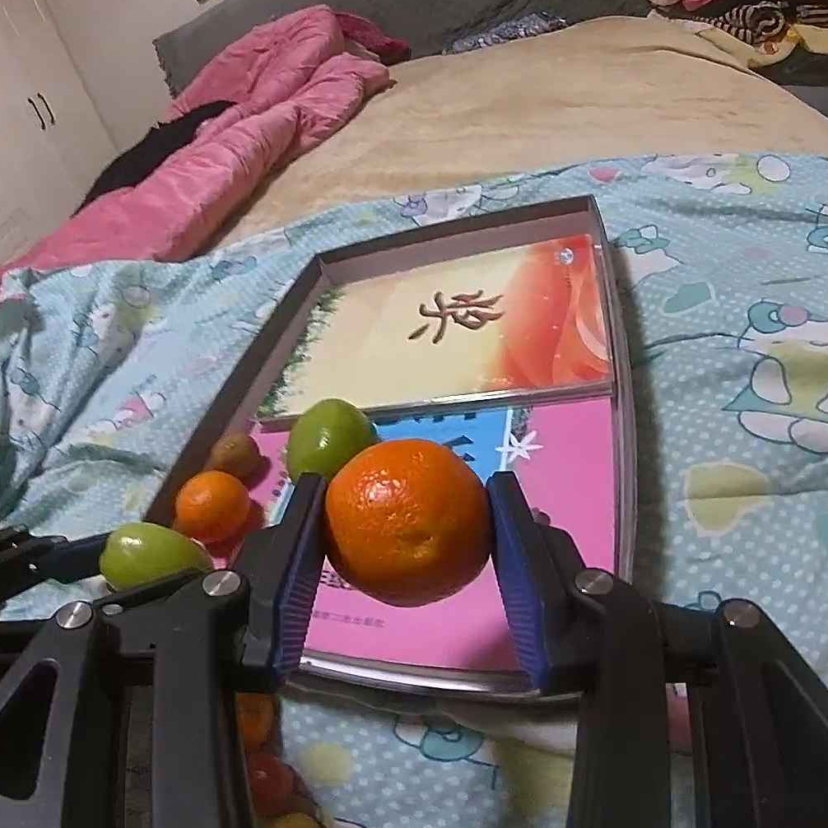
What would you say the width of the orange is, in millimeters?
Roughly 35 mm.
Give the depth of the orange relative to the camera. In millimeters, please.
Roughly 97 mm.
